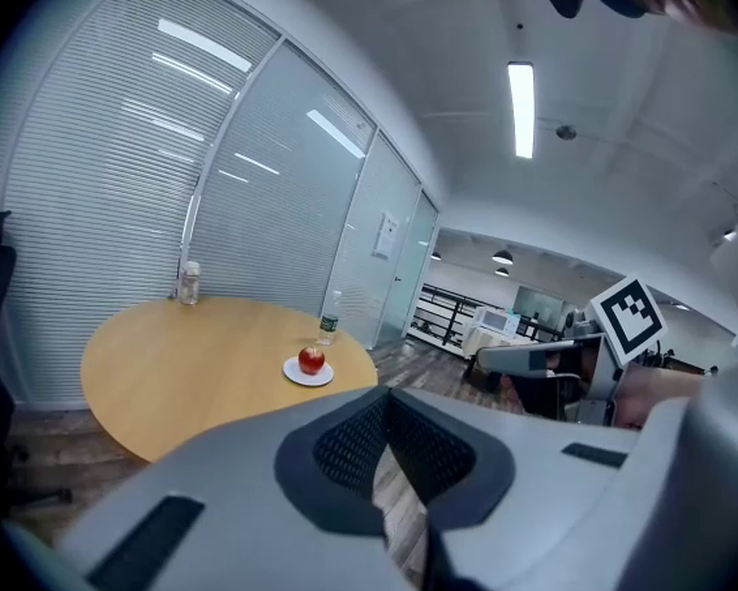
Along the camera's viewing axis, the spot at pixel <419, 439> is 8 cm out.
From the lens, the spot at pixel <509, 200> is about 261 cm away.
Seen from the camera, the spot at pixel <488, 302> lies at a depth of 447 cm.
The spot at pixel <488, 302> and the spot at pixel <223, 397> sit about 529 cm from each other.
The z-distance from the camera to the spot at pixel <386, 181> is 190 cm.
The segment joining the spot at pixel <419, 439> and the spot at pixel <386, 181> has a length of 222 cm.
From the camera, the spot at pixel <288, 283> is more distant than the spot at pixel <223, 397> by 102 cm.
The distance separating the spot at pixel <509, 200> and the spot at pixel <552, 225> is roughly 81 cm.
